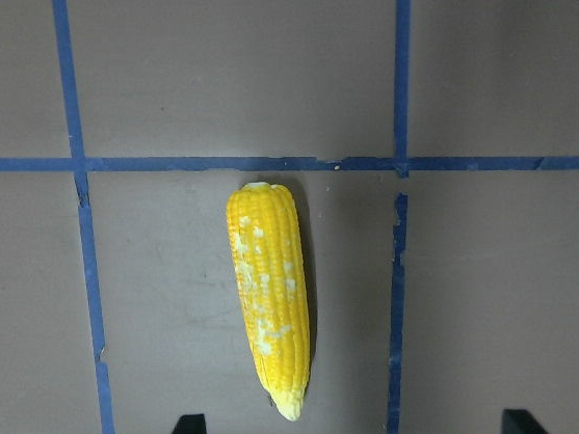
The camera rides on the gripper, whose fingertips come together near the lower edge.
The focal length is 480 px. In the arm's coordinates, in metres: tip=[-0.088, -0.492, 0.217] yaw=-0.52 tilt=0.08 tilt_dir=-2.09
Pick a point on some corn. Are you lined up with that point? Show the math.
Corn: at (262, 218)
Spot straight below the gripper: (330, 269)
Offset right in the picture ≈ -0.046 m
Offset up in the picture ≈ 0.048 m
Picture right, in the arm's axes = (cos(yaw), sin(yaw)) = (cos(-0.52), sin(-0.52)) = (0.868, -0.497)
Picture up, in the arm's axes = (-sin(yaw), cos(yaw)) = (0.497, 0.868)
Move = offset right × picture right + offset up × picture up = -0.046 × (0.868, -0.497) + 0.048 × (0.497, 0.868) = (-0.016, 0.065) m
Target = tip + move = (-0.088, -0.492) + (-0.016, 0.065) = (-0.104, -0.427) m
Distance to move = √((-0.016)² + 0.065²) = 0.067 m
Lined up (within 0.02 m)? 0.067 ≥ 0.02, so no
